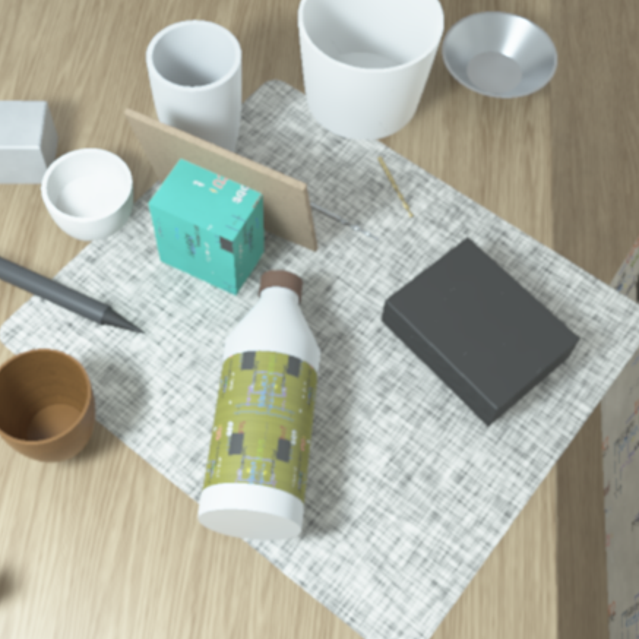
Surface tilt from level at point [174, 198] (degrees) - 0°
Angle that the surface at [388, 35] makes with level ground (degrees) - 84°
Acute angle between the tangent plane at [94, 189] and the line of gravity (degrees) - 90°
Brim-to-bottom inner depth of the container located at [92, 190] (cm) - 2.5 centimeters
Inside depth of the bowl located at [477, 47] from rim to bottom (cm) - 2.1 centimeters
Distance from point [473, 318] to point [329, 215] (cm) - 14.3 centimeters
